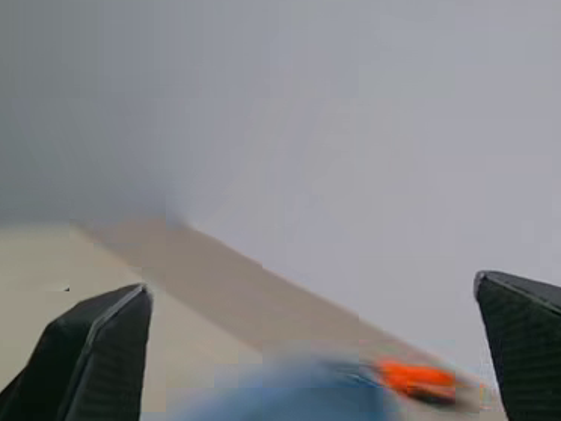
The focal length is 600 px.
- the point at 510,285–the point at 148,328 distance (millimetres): 57
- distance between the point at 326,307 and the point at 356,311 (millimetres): 38
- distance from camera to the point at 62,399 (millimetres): 61
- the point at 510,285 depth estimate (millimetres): 89
